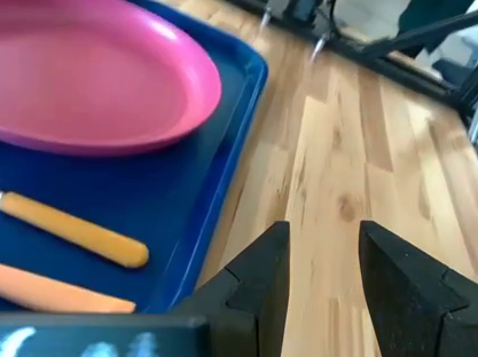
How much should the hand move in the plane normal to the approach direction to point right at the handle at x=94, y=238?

Left: 14.4 cm / down: 6.8 cm

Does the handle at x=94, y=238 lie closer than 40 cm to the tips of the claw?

Yep

